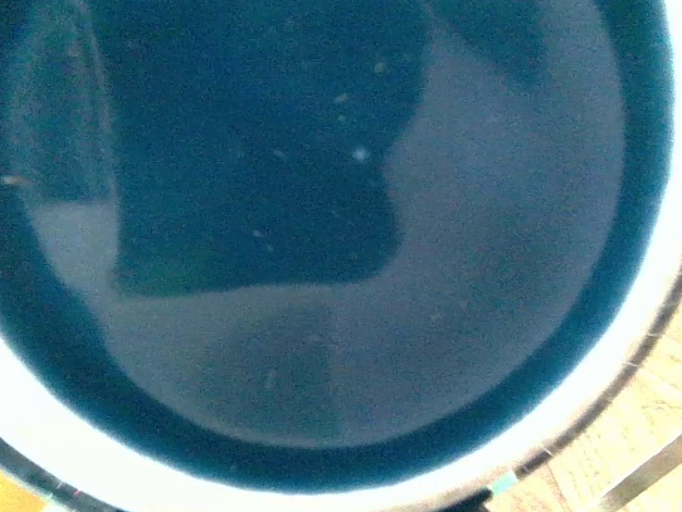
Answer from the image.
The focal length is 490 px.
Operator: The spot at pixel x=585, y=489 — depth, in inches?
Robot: Maybe 15.5 in.
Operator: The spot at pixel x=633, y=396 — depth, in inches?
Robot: Maybe 16.2 in.
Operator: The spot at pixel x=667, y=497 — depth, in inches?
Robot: Maybe 13.3 in.
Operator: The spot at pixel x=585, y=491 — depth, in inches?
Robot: Maybe 15.5 in.
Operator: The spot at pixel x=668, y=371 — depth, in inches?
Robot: Maybe 15.7 in.
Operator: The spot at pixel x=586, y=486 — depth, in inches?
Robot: Maybe 15.6 in.
